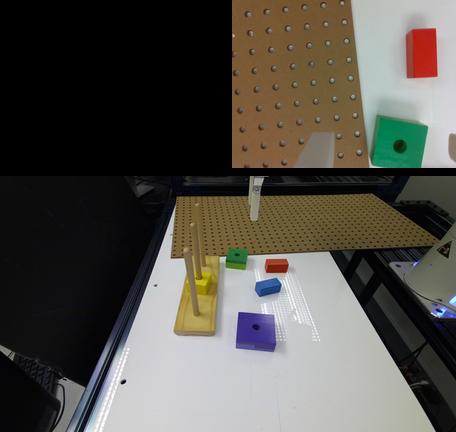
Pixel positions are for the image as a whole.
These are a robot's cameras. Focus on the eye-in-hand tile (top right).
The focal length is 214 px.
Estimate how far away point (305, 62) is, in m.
0.28
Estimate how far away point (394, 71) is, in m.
0.28
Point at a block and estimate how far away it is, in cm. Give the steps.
Pixel: (399, 145)
Edges: (373, 139), (424, 148)
Apparent span = √((424 - 373)² + (148 - 139)²) = 52 px
Physical span ≈ 6.0 cm
Distance from the camera = focal length · physical span / apparent span = 214 · 6.0 / 52 = 24.7 cm
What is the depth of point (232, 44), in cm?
28.1
